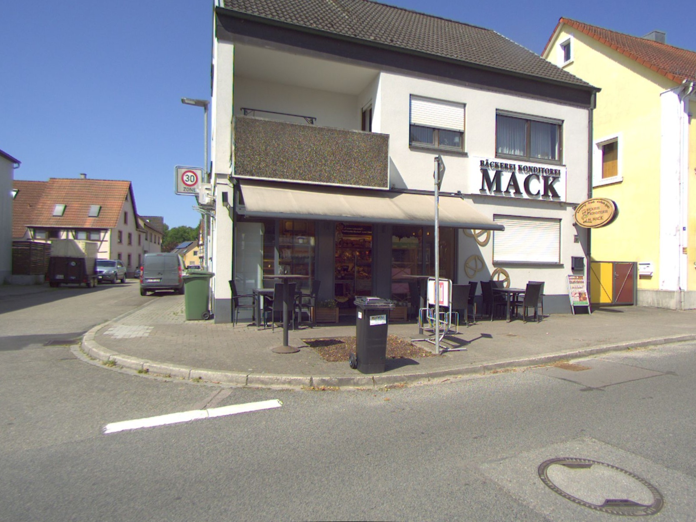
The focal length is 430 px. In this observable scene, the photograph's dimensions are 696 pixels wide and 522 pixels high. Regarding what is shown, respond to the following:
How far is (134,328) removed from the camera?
8271 millimetres

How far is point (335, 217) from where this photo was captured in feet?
27.0

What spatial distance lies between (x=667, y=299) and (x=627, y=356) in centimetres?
940

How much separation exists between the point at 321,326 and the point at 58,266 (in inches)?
844

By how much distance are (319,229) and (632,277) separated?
12.2 metres

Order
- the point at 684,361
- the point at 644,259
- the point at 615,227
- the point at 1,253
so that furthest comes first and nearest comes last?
the point at 1,253
the point at 615,227
the point at 644,259
the point at 684,361

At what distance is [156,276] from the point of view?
18.3 metres

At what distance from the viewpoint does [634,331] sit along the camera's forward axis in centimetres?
888

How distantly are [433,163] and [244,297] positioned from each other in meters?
5.48

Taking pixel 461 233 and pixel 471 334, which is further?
pixel 461 233

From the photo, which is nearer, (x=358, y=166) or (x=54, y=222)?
(x=358, y=166)

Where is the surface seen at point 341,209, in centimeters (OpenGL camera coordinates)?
(-14, 102, -874)

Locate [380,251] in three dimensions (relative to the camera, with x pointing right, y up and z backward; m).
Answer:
(0.81, 0.23, -10.61)

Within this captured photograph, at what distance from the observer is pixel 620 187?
52.4ft

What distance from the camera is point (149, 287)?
62.6 feet

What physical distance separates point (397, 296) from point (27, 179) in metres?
49.1

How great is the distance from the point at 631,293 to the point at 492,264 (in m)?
7.32

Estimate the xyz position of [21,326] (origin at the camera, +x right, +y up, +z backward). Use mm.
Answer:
(-6647, -1285, -8808)

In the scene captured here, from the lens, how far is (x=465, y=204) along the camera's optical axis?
1051 centimetres

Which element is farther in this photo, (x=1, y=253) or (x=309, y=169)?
(x=1, y=253)

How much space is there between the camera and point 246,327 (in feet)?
28.3

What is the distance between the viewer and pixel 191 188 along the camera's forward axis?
34.4 feet

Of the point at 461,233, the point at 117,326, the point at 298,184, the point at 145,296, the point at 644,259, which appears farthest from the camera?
the point at 145,296
